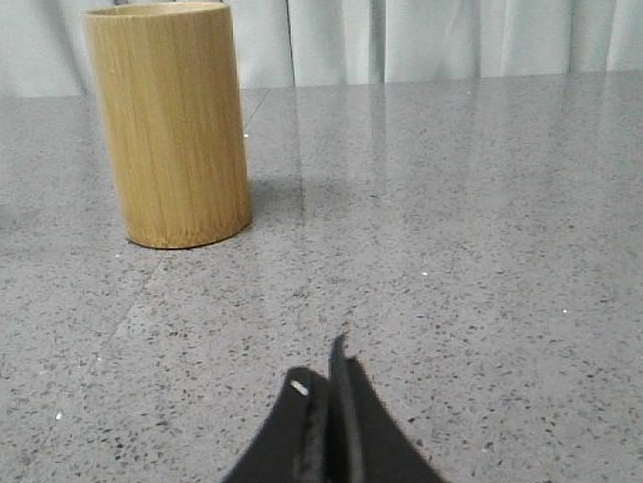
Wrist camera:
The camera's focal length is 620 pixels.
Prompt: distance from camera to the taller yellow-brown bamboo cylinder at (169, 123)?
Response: Approximately 331 millimetres.

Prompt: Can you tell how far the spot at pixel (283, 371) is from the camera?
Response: Approximately 256 millimetres.

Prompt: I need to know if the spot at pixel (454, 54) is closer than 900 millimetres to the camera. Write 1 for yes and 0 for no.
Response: 1

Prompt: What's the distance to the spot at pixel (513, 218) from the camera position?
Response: Approximately 379 millimetres.

